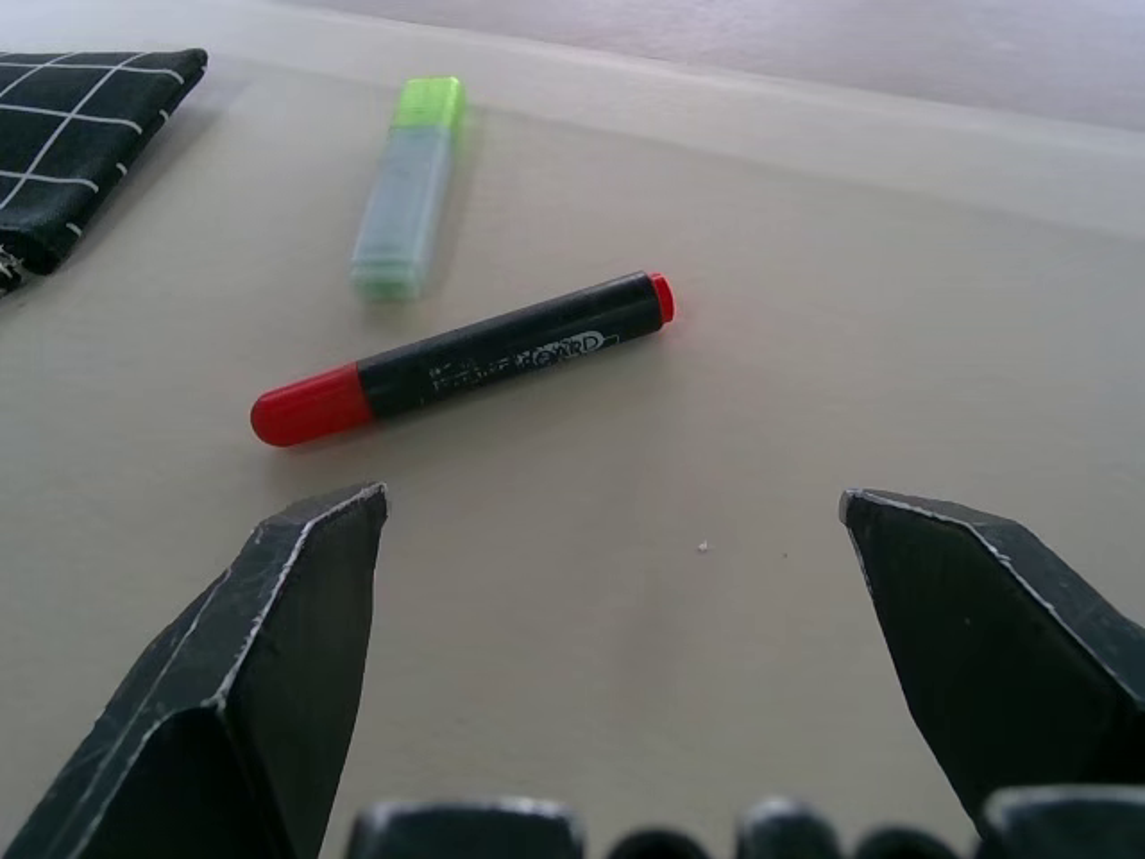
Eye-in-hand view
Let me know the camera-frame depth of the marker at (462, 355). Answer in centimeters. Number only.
18.5
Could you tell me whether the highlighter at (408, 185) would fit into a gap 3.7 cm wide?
Yep
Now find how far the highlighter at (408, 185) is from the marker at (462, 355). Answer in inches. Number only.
2.9
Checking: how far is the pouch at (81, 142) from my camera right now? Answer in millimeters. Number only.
256
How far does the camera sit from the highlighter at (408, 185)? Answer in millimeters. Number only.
225
